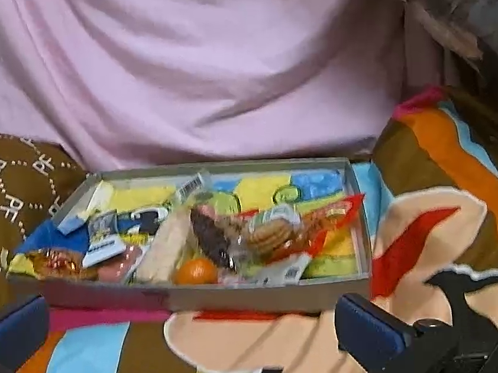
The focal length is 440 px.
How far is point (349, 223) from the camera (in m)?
0.456
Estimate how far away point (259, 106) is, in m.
0.640
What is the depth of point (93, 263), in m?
0.410
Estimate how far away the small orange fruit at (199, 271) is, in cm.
38.5
